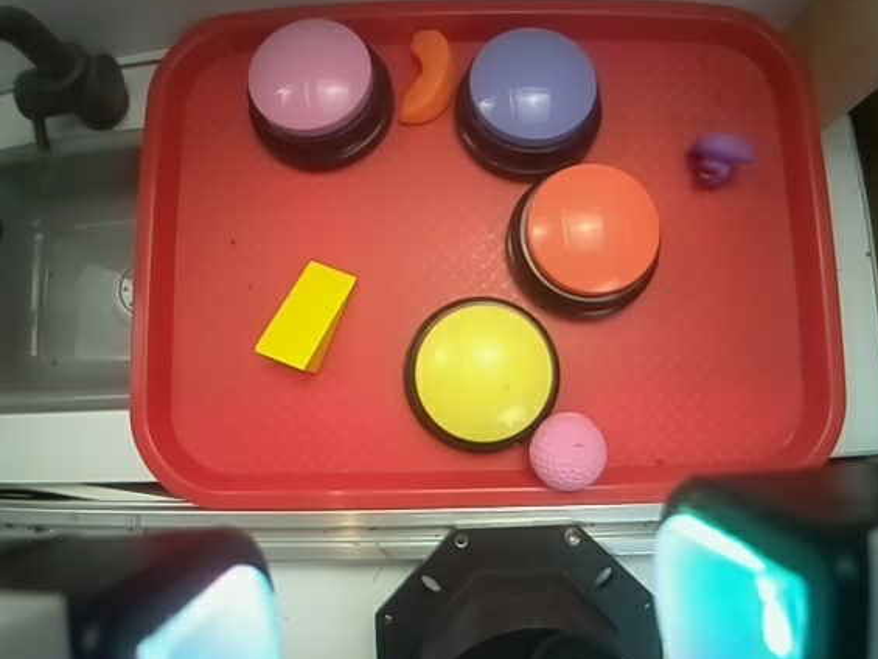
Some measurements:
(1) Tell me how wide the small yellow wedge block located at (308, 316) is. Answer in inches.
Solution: Roughly 1.3 inches.
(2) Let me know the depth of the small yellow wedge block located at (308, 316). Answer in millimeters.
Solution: Roughly 282 millimeters.
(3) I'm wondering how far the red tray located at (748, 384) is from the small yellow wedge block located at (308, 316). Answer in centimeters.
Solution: Roughly 25.6 centimeters.
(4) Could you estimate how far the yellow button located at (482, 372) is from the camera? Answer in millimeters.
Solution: Roughly 264 millimeters.
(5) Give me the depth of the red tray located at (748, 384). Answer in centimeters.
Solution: Roughly 29.7 centimeters.
